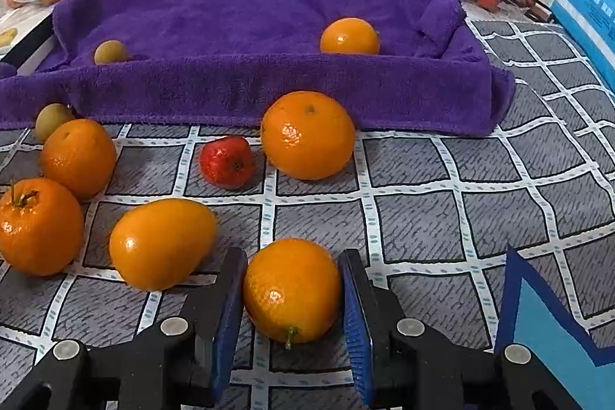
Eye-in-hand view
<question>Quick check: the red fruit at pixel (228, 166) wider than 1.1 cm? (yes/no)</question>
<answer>Yes</answer>
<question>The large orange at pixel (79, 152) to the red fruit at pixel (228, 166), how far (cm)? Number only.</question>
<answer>7.0</answer>
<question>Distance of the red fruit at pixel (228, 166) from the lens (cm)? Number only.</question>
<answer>14.9</answer>
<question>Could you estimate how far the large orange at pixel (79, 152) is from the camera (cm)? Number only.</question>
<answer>14.2</answer>
